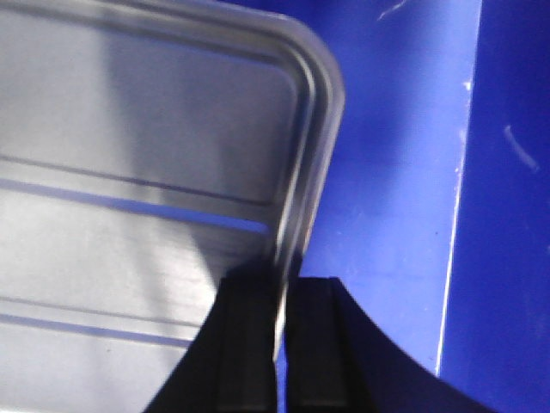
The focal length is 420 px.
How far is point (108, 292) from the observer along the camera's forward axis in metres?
0.123

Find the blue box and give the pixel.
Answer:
[404,173]

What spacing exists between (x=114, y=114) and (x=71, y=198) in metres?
0.027

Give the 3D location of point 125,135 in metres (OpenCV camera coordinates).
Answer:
(-0.037, -0.014, 0.108)

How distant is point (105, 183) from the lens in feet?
0.369

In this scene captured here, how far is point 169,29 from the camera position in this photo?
99mm

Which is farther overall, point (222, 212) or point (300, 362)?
point (222, 212)

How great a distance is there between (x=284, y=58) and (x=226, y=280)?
0.057 metres

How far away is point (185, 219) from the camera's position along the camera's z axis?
116mm

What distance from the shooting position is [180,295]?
0.124m

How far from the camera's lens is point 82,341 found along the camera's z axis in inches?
5.07

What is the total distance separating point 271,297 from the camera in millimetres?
102

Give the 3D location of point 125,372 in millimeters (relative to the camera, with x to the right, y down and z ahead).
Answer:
(-46, 56, 133)

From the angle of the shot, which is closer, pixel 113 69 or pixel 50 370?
pixel 113 69

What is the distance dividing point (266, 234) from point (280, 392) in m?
0.071

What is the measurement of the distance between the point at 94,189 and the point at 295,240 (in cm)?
5.5

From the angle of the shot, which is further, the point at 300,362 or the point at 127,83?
the point at 127,83

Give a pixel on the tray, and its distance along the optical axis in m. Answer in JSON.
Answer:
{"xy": [130, 173], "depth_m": 0.111}

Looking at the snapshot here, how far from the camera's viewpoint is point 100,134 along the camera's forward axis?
0.108m
